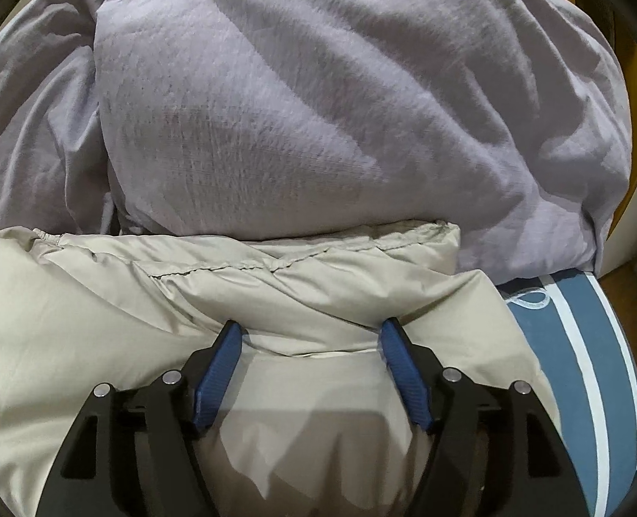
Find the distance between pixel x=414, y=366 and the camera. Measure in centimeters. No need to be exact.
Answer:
Close to 8 cm.
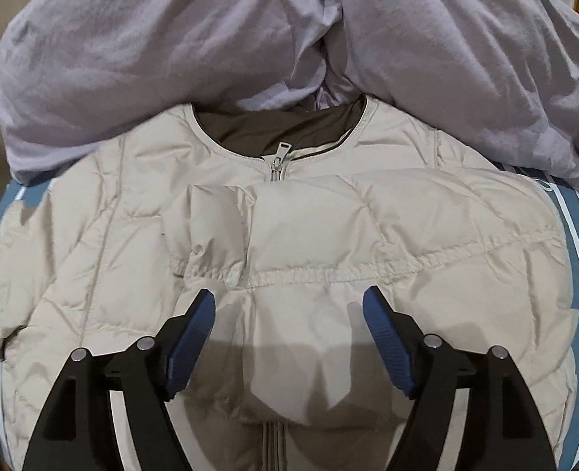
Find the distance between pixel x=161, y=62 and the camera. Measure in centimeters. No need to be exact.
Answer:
Close to 19 cm.
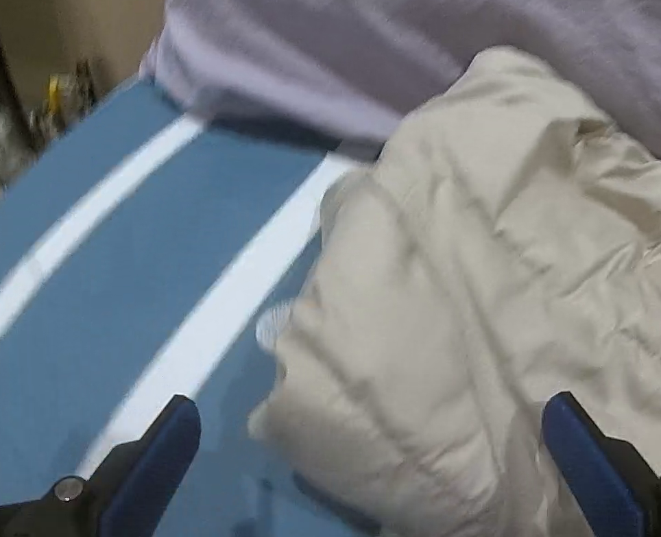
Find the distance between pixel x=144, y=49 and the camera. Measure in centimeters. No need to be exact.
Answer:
Close to 55 cm.
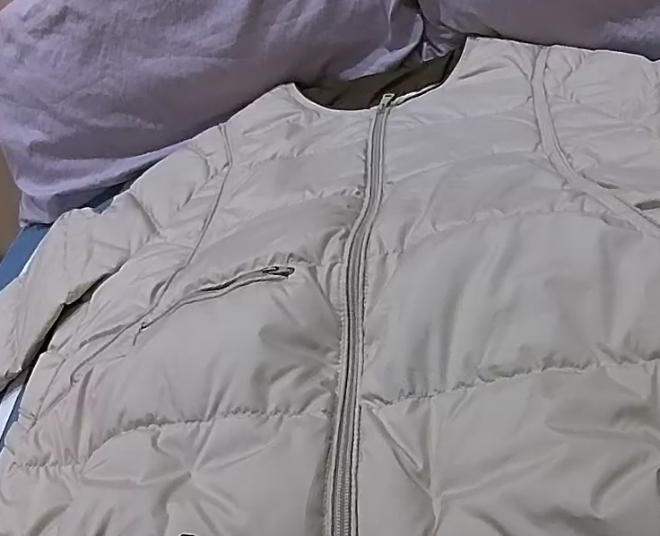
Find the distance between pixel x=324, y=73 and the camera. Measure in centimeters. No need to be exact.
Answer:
Close to 61 cm.
